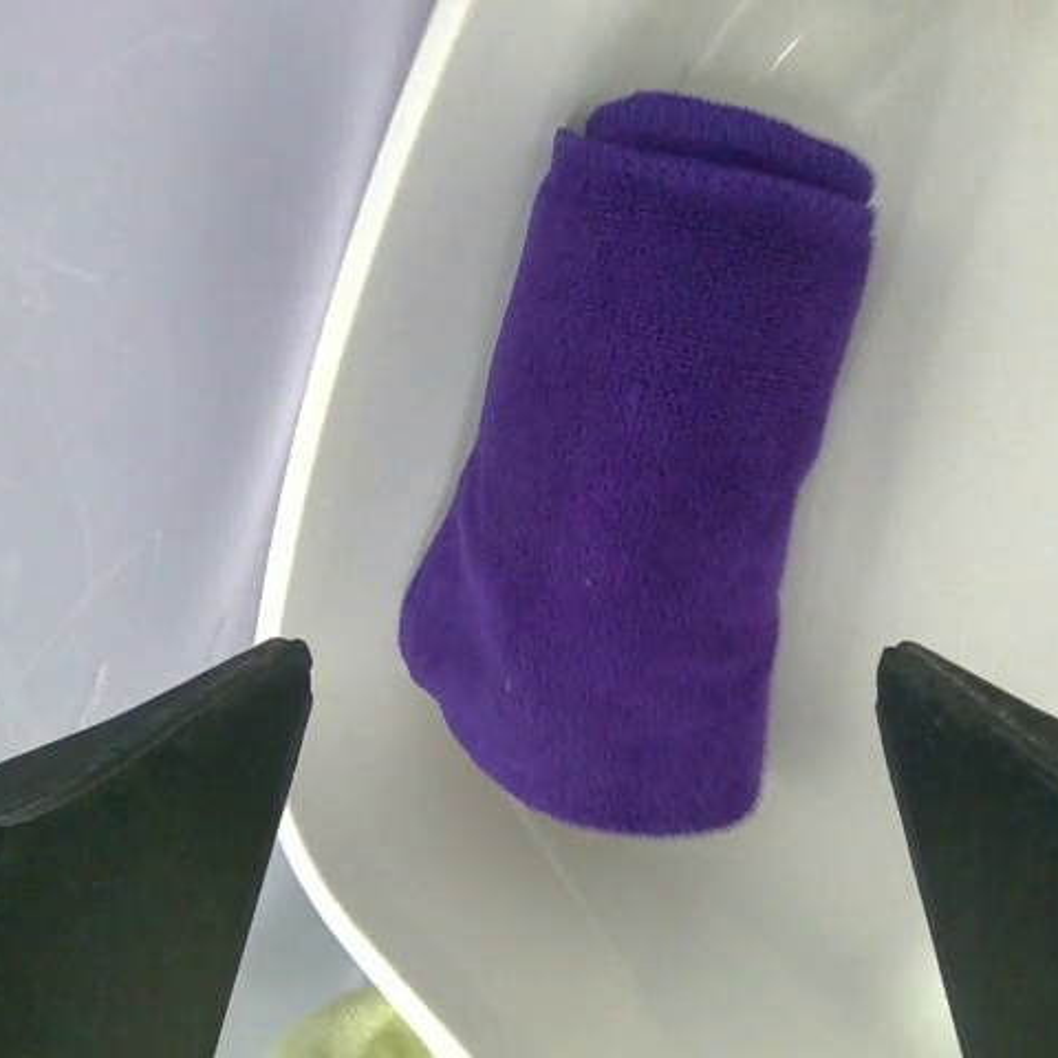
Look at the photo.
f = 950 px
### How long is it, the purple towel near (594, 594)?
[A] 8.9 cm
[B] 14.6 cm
[B]

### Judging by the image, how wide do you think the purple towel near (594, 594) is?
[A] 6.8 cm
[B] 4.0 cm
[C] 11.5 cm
[A]

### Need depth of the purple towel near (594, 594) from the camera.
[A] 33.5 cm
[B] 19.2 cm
[B]

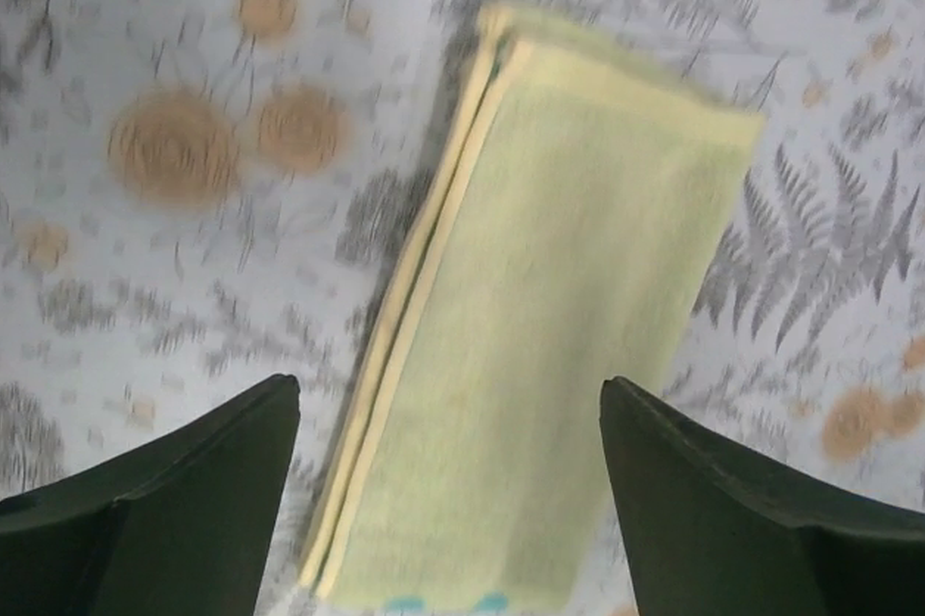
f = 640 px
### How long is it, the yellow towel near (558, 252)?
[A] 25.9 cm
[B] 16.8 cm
[A]

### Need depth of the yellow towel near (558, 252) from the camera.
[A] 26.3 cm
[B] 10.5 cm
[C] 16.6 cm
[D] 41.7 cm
[A]

